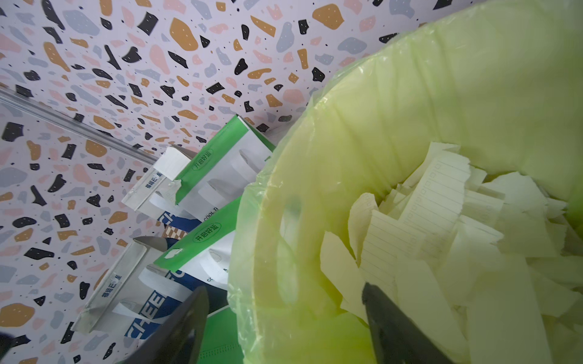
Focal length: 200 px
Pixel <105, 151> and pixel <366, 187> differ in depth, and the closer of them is pixel <366, 187>.
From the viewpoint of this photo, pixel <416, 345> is 6.2 cm away.
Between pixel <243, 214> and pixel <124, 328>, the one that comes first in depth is pixel <243, 214>.
